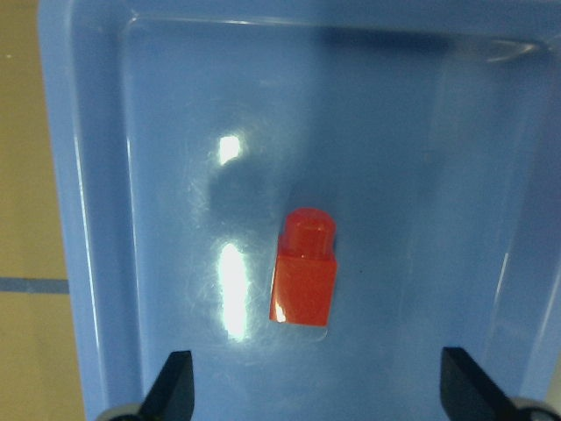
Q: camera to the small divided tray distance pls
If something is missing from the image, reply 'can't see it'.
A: can't see it
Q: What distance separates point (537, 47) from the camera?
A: about 7.8 inches
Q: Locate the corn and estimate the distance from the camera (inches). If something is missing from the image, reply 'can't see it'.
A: can't see it
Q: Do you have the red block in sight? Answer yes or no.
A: yes
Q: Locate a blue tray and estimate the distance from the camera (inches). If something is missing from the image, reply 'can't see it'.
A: (80, 218), 7.9 inches
